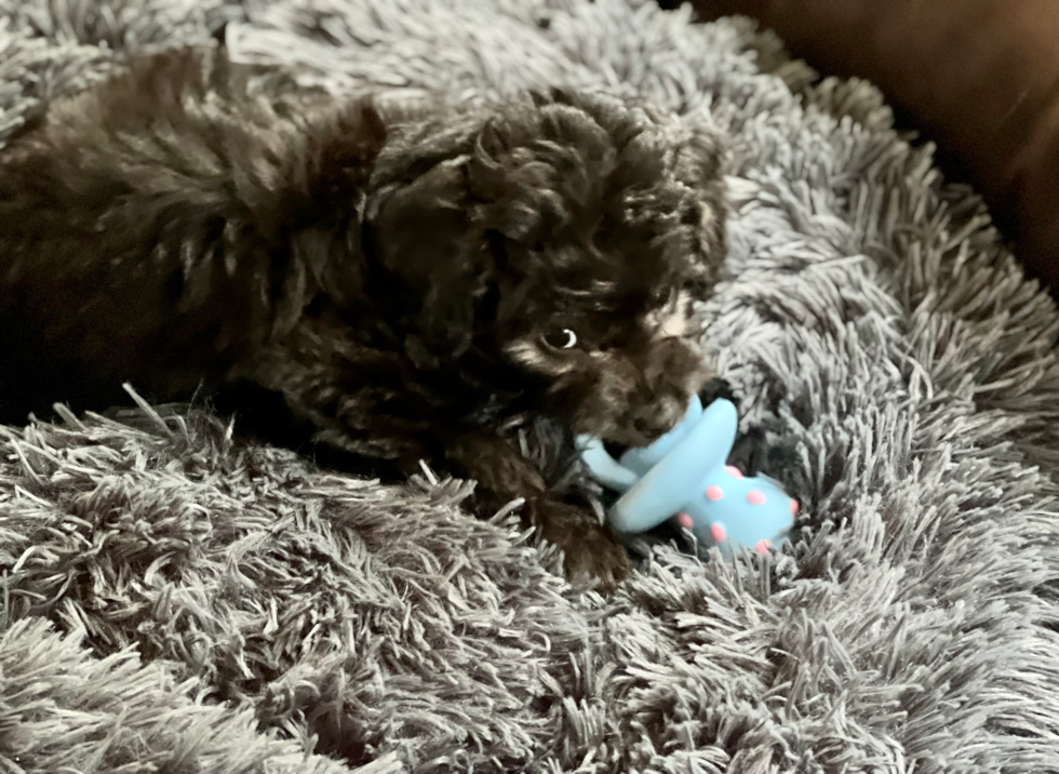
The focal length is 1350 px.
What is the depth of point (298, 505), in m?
0.448
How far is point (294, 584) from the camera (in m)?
0.432
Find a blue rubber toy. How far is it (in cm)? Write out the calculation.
Pixel: (693, 485)
Edge pixels: (580, 449), (794, 516)
Size in the image = sqrt((794 - 580)^2 + (516 - 449)^2) = 224 px
True size ≈ 8.0 cm
Depth = focal length * true size / size in the image = 1350 * 8.0 / 224 = 48.2 cm
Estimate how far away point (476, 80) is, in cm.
56.5
